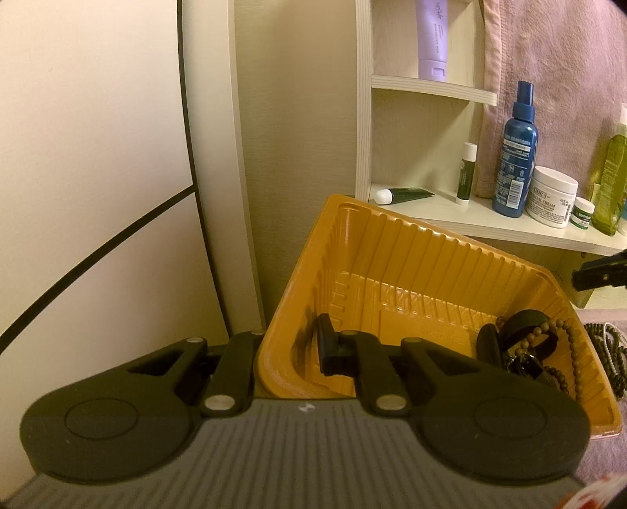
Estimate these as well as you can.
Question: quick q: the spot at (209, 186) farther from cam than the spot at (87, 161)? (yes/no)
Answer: Yes.

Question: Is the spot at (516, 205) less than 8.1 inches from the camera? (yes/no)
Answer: No.

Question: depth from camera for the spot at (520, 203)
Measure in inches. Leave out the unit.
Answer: 10.2

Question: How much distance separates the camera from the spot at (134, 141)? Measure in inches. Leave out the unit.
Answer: 9.8

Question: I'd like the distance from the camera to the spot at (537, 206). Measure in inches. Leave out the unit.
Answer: 10.2

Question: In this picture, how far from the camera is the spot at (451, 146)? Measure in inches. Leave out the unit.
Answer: 12.2

